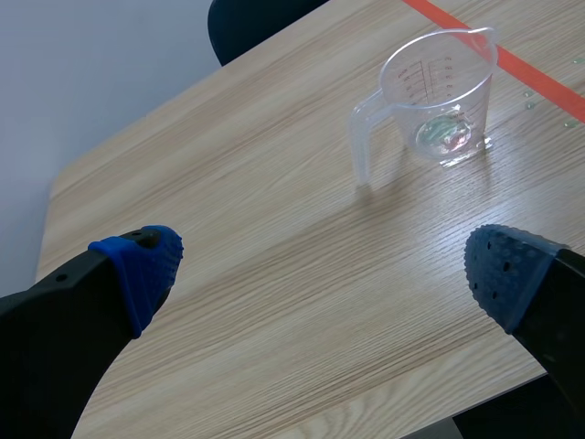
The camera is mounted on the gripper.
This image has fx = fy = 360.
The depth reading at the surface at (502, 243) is 9.3 cm.
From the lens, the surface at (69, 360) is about 7.2 cm away.
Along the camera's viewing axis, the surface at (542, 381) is 26.7 cm out.
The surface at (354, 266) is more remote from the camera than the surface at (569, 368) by 24.9 cm.
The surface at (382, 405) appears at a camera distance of 26.1 cm.
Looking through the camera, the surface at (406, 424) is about 24.9 cm away.
